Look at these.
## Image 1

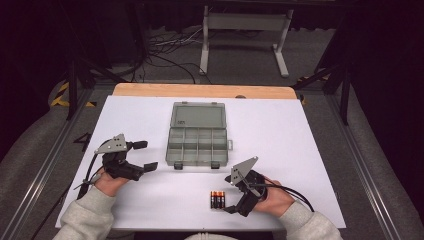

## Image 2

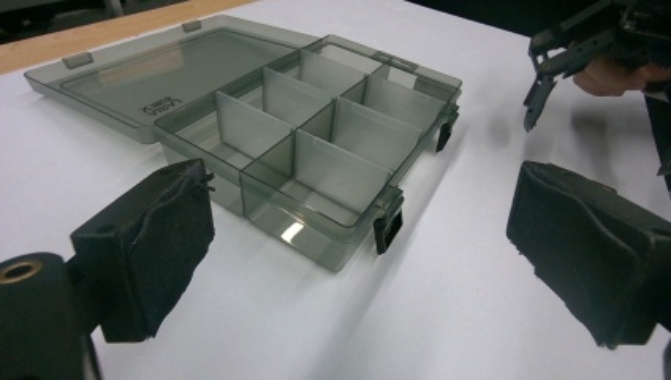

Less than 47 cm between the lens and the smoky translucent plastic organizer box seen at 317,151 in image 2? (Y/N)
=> Y.
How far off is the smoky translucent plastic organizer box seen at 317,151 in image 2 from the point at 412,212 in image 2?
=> 7.6 cm.
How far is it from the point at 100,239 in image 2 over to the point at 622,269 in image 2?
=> 9.4 cm.
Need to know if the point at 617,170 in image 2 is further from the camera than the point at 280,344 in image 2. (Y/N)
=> Y.
